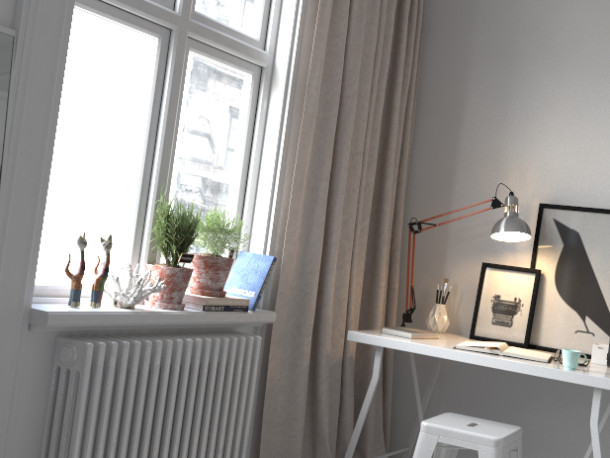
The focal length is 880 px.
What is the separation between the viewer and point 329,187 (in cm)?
353

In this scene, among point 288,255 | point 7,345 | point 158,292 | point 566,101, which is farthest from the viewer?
point 566,101

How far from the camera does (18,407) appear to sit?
252 cm

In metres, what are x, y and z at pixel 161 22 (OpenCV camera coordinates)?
(-0.47, -0.68, 2.92)

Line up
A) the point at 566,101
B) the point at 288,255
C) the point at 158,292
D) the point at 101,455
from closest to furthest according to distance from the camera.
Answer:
the point at 101,455 < the point at 158,292 < the point at 288,255 < the point at 566,101

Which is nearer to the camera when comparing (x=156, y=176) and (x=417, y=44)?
(x=156, y=176)

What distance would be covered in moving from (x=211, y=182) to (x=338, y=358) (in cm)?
92

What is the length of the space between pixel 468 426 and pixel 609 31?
1.78 meters

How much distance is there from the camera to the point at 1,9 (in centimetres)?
234

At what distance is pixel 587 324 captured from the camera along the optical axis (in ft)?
11.5

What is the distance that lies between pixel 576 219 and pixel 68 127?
6.76 ft

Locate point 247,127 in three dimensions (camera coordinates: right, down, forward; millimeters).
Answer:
(-219, -392, 3392)

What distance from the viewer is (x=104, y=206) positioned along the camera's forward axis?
286 cm

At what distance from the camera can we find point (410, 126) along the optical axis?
3998 millimetres

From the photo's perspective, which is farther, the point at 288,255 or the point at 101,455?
the point at 288,255

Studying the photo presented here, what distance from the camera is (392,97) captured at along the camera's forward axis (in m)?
3.86

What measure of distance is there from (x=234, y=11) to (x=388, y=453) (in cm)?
192

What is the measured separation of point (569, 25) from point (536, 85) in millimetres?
293

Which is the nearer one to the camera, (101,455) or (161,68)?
(101,455)

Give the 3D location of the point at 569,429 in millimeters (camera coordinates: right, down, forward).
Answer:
(1099, 834, 3579)

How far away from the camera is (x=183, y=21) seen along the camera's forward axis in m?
3.00

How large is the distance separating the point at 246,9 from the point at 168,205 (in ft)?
2.97

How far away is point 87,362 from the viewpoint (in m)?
2.53
